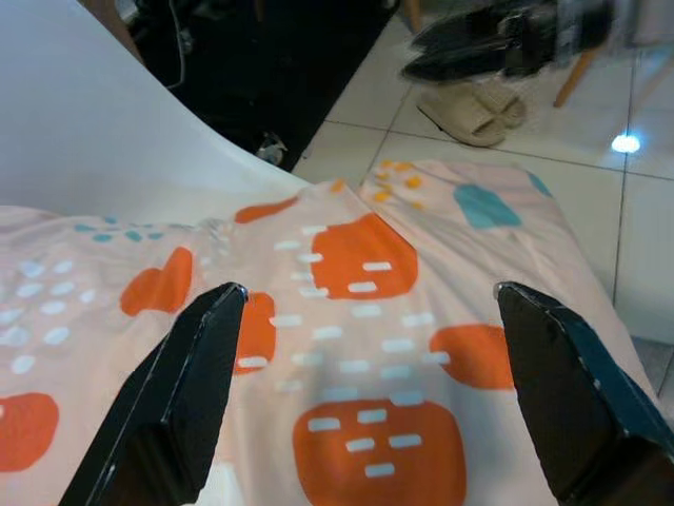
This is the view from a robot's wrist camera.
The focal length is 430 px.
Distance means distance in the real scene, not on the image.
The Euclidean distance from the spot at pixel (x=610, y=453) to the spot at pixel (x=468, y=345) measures 17 cm.
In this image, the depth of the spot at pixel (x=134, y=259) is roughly 32 cm.
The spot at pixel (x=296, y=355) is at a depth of 25 cm.
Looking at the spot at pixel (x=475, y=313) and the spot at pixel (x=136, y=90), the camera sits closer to the spot at pixel (x=475, y=313).
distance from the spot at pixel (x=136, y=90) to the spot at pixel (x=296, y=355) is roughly 35 cm
